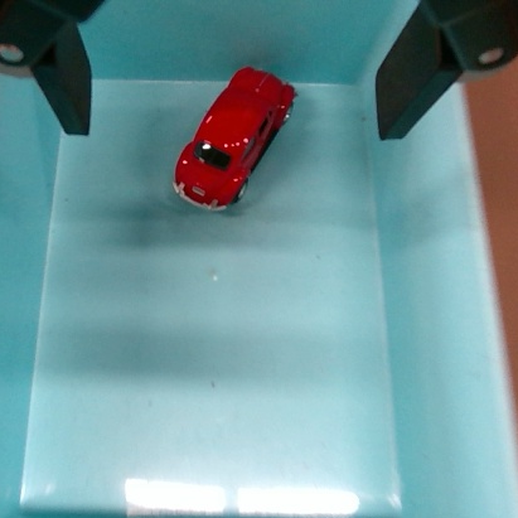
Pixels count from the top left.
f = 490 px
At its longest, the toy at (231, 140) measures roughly 10 cm.
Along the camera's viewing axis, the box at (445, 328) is 25 cm out.
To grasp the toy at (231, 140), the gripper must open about 5 cm.
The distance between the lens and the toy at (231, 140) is 30 cm.
